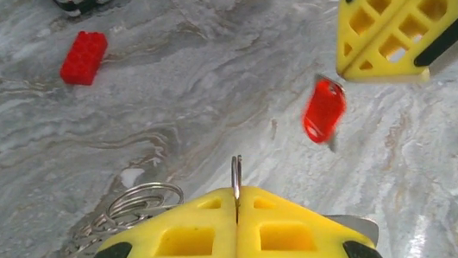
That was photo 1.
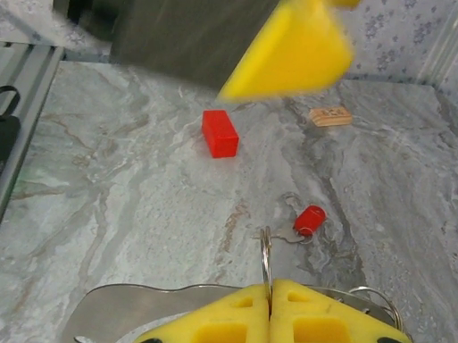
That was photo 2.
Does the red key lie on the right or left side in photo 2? Right
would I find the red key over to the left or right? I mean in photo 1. Right
